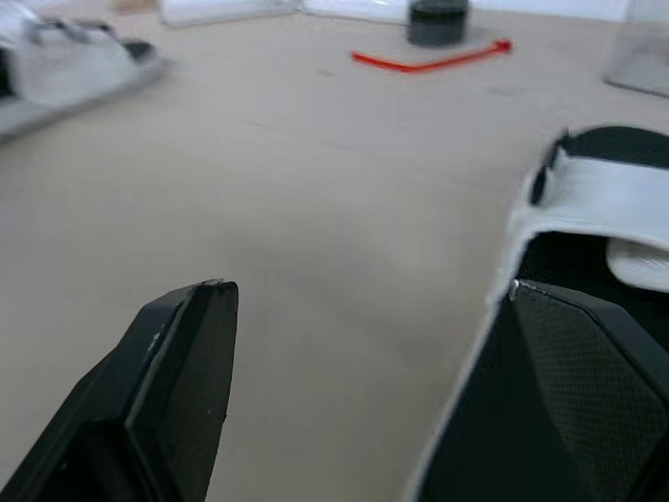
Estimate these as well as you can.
| nearer item, the spot at pixel (131, 99) vs the spot at pixel (578, 430) | The spot at pixel (578, 430) |
| farther from lens, the spot at pixel (179, 387) or the spot at pixel (29, 107) | The spot at pixel (29, 107) |
| line length the spot at pixel (578, 430) to the spot at pixel (156, 349) | 7.5 cm |
| farther from camera (the spot at pixel (195, 298) vs the spot at pixel (142, 87)) | The spot at pixel (142, 87) |
| true distance the spot at pixel (195, 298) to the spot at pixel (131, 99) | 38.0 cm |
| Euclidean the spot at pixel (179, 387)–the spot at pixel (29, 107) | 38.5 cm |
